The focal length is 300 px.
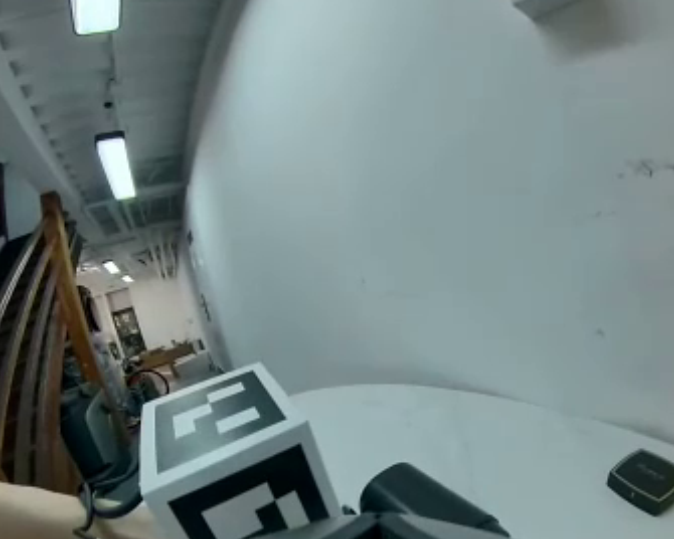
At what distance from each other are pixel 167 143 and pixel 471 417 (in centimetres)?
317.4

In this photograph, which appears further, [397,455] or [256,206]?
[256,206]

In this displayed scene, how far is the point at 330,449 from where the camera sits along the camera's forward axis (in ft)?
1.305

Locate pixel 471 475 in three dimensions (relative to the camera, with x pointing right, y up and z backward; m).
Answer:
(0.150, -0.224, -0.265)

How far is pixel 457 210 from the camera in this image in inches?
18.60

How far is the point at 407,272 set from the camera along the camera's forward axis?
0.589m

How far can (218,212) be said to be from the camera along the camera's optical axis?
6.386 ft

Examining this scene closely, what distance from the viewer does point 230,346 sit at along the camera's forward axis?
269.3cm

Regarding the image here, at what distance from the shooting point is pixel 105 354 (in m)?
2.882

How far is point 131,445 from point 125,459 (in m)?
0.285

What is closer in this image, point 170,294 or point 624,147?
point 624,147

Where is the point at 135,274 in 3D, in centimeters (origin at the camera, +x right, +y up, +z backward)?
(-305.1, 6.3, -437.5)

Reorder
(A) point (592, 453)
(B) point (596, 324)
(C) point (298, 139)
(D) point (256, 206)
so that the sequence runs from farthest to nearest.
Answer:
(D) point (256, 206) > (C) point (298, 139) > (B) point (596, 324) > (A) point (592, 453)

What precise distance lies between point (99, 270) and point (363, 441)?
5.330 m

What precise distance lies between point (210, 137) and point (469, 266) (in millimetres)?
1872

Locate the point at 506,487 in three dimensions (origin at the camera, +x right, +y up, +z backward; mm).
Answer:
(176, -219, -231)

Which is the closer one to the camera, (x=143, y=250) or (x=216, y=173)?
(x=216, y=173)

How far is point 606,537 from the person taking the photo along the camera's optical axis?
0.128 meters

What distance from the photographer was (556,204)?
13.29 inches

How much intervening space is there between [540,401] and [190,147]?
293.2cm

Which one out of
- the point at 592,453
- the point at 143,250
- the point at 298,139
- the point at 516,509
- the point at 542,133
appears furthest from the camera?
the point at 143,250

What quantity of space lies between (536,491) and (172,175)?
3.716 m

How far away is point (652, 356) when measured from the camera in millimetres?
233
